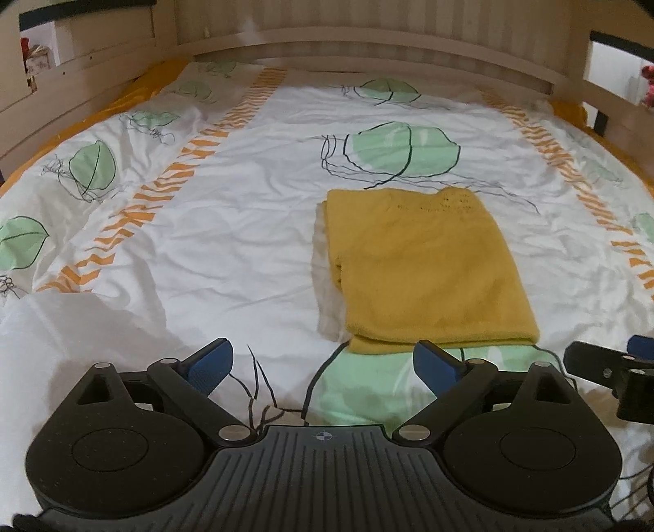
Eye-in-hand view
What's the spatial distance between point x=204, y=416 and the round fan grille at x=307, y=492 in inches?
The camera can't see the round fan grille from here.
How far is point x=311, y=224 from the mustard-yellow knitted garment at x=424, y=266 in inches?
About 6.0 inches
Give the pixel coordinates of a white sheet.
x=229, y=229
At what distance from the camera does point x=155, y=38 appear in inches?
About 33.7 inches
